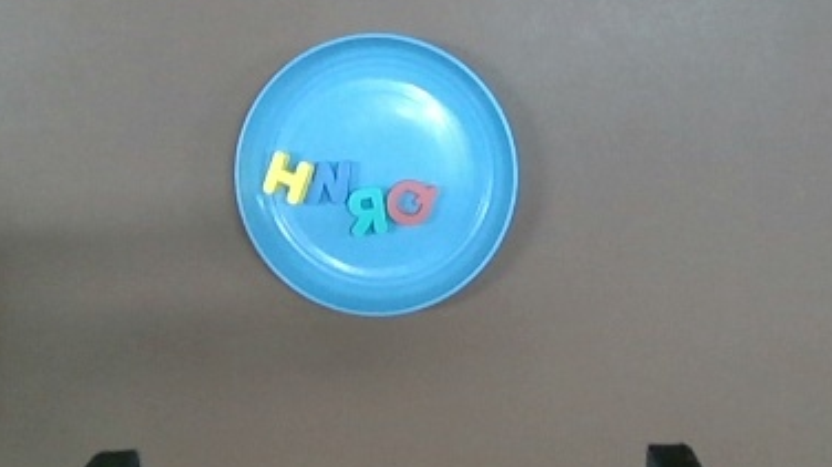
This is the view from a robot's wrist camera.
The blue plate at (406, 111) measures 19.9cm across.
